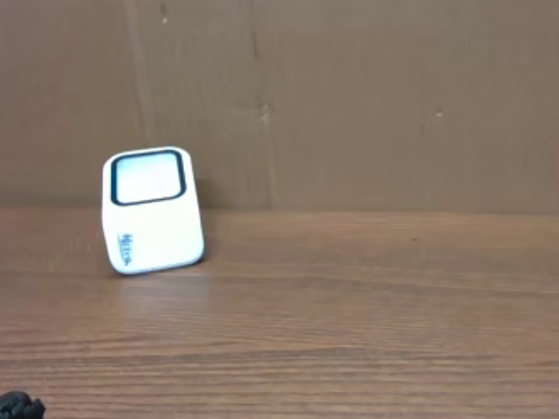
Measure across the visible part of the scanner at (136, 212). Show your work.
True size ~ 8.8 cm
Edges: (102, 218), (197, 202)
Size in the image = sqrt((197 - 102)**2 + (218 - 202)**2) = 96 px
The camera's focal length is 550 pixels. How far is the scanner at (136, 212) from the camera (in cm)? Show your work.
Depth = focal length * true size / size in the image = 550 * 8.8 / 96 = 50.4 cm
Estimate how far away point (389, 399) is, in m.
0.361
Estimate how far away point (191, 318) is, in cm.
45.7
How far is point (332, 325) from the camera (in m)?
0.440
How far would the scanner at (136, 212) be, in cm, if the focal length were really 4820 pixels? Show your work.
Depth = focal length * true size / size in the image = 4820 * 8.8 / 96 = 441.8 cm
